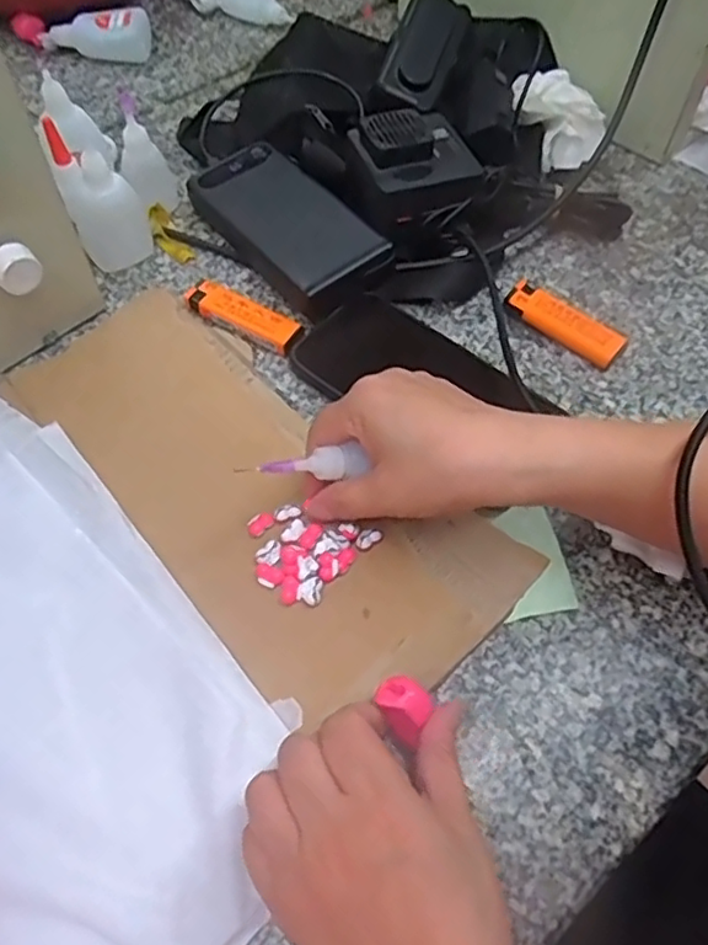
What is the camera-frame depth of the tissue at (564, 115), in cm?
52.9
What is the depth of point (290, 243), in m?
0.47
